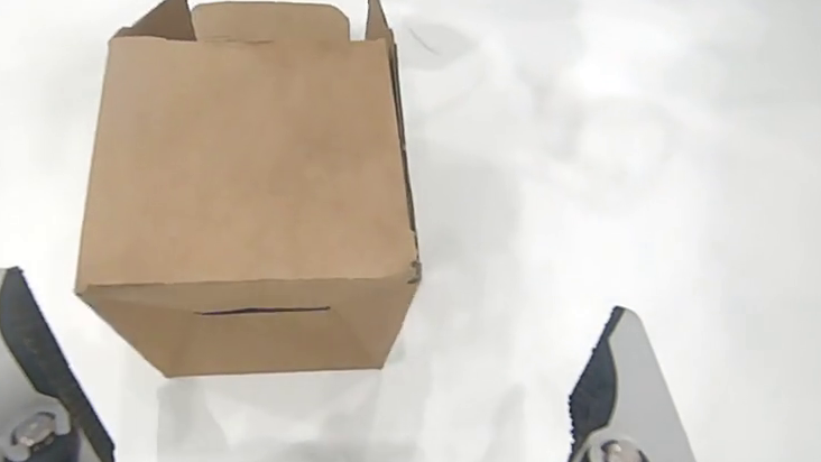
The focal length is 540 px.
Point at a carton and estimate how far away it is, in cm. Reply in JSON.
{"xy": [248, 181], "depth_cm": 13.1}
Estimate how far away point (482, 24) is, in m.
0.276
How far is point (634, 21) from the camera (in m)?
0.284
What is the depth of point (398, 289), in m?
0.130
